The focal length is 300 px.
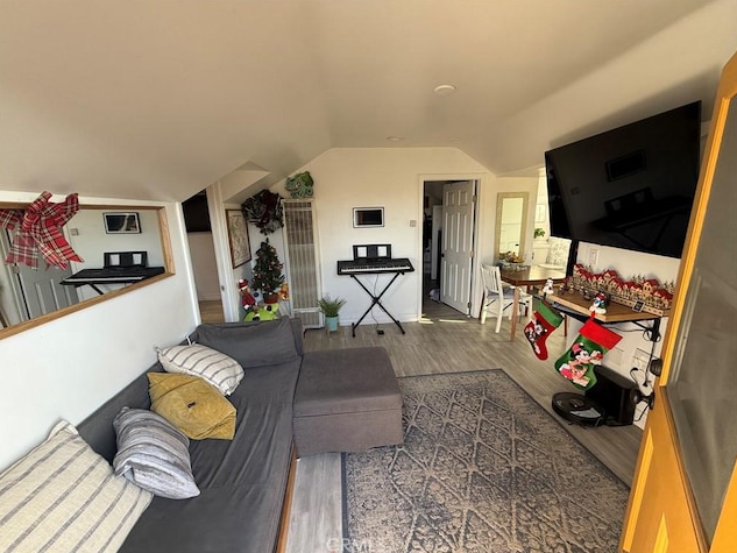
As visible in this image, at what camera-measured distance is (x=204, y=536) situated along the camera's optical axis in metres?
1.10

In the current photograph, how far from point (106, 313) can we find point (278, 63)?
151 centimetres

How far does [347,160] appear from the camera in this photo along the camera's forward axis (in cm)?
391

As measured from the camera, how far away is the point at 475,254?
4247 millimetres

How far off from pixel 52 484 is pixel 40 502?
6 cm

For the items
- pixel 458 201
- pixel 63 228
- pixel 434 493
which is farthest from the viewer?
pixel 458 201

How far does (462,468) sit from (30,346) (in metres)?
2.22

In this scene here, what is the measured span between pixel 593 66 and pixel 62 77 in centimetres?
233

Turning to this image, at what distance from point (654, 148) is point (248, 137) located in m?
2.41

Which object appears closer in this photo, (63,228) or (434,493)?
(63,228)

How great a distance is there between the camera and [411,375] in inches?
117

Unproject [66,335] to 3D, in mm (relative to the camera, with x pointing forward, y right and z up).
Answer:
(1314, -1315, -260)

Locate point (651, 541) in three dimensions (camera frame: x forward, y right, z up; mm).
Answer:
(945, 876, -823)

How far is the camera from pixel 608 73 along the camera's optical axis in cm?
168

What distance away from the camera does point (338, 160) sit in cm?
390

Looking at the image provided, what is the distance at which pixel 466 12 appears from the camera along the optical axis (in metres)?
1.22

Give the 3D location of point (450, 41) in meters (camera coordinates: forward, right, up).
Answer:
(1.43, 0.38, 1.11)

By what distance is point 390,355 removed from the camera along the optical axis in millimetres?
3411

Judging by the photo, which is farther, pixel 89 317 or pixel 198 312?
pixel 198 312

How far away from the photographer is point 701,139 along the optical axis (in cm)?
166

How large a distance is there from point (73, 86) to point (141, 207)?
47.8 inches

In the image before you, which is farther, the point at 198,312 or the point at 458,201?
the point at 458,201

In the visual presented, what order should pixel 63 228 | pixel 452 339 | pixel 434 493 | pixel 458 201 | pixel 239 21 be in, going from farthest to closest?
pixel 458 201 > pixel 452 339 > pixel 434 493 > pixel 63 228 > pixel 239 21
